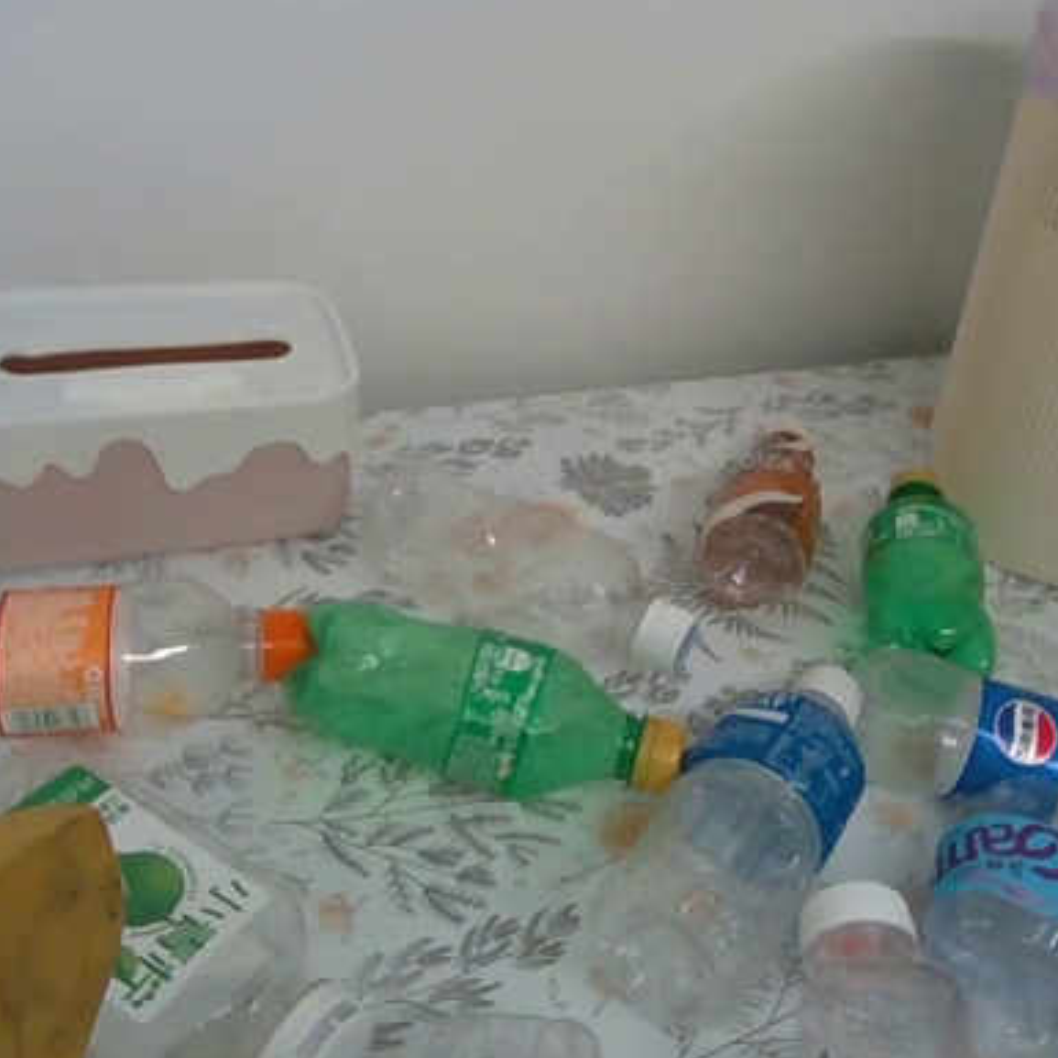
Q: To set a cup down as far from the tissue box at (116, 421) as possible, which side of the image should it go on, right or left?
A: right
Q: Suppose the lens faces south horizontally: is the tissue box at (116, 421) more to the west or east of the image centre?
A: east
